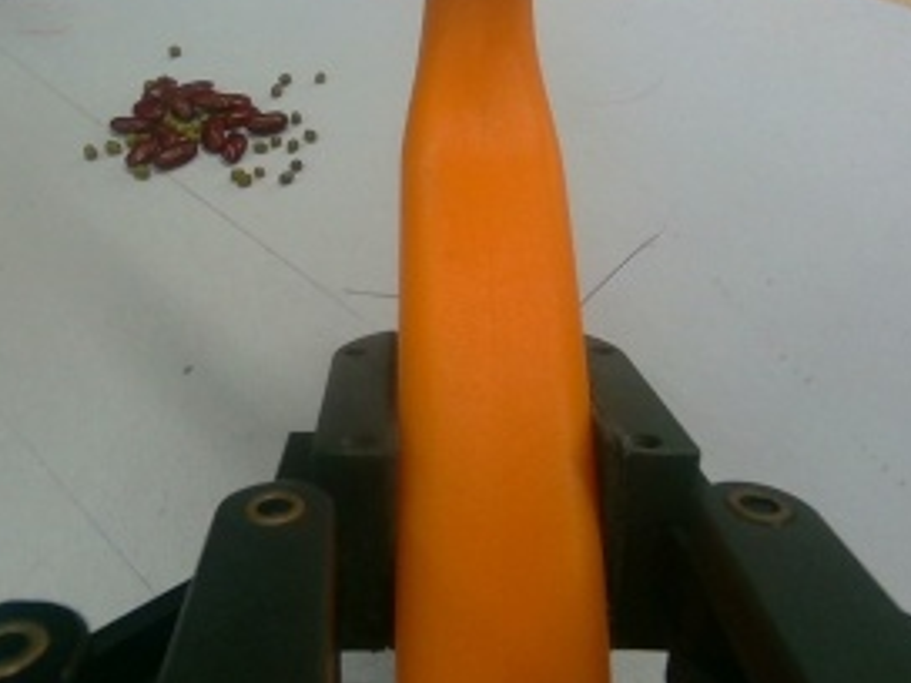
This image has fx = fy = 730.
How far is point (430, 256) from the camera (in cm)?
9.5
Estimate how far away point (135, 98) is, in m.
0.287
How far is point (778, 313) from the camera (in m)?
0.223
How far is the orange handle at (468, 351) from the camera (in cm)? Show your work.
Real span ≈ 2.3 cm
Edge pixels: (400, 351), (584, 351)
Span in pixels = 584 - 400 = 184 px
Depth = focal length · real span / span in pixels = 730 · 2.3 / 184 = 9.1 cm
